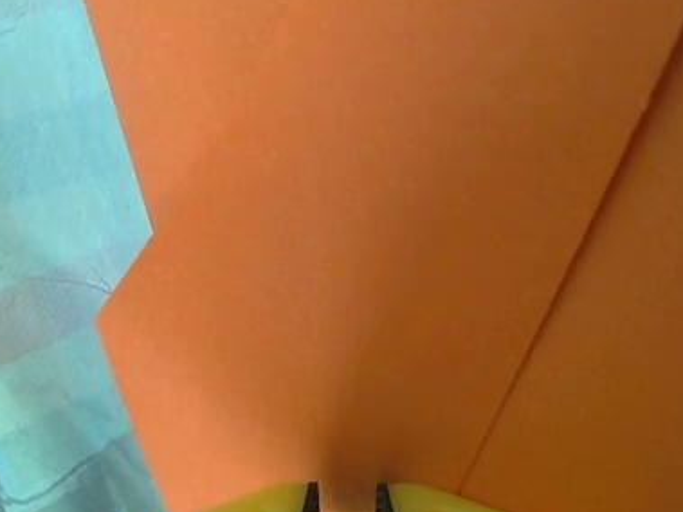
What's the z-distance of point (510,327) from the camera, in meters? It's roughly 0.067 m from the lens.
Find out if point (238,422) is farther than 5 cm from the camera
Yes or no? Yes.
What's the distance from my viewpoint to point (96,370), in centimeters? Estimated at 17.1 cm.
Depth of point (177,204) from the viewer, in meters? Approximately 0.105 m.
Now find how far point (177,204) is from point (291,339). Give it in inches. Around 1.1 in.
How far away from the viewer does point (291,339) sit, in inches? 3.7 in, roughly.
